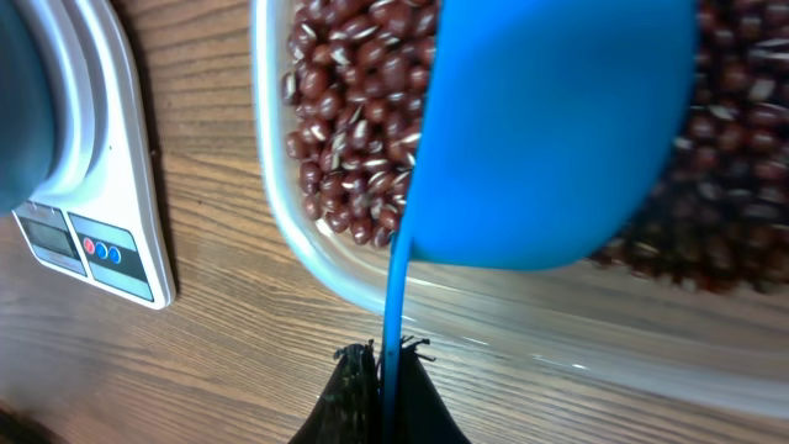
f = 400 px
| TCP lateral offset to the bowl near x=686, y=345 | right 0.111 m |
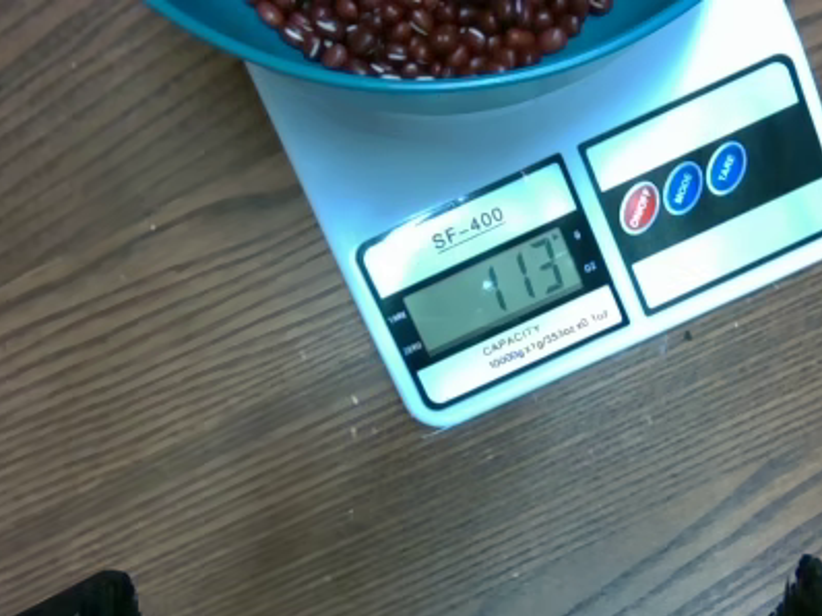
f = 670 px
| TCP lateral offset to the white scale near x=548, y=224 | right 0.024 m |
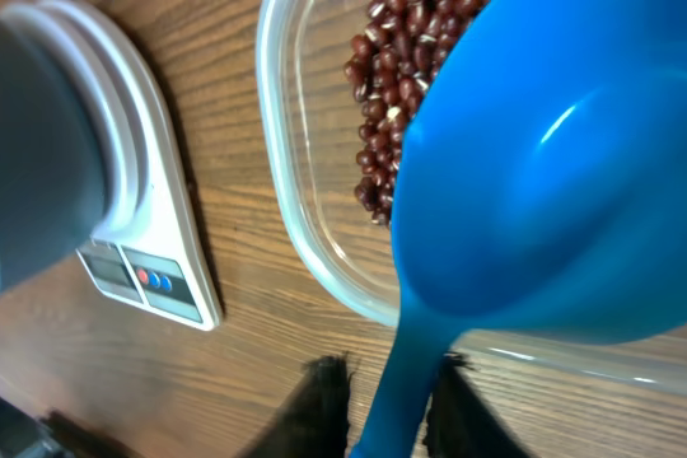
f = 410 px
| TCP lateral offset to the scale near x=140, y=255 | left 0.185 m |
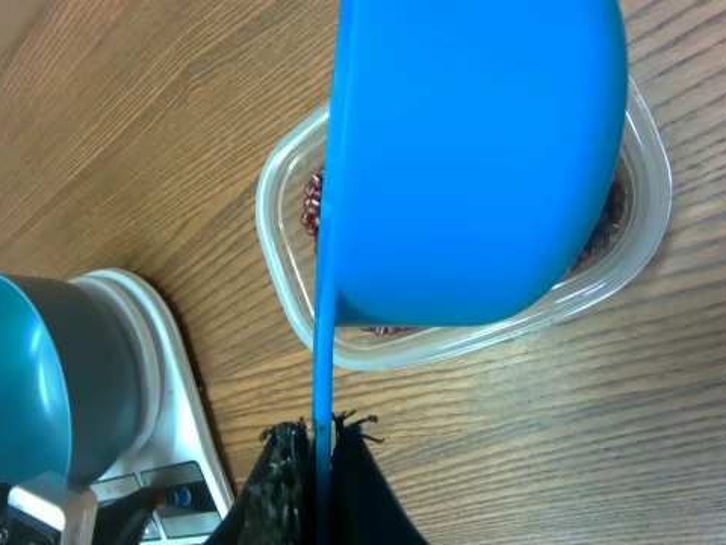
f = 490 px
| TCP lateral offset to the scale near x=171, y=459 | left 0.117 m |
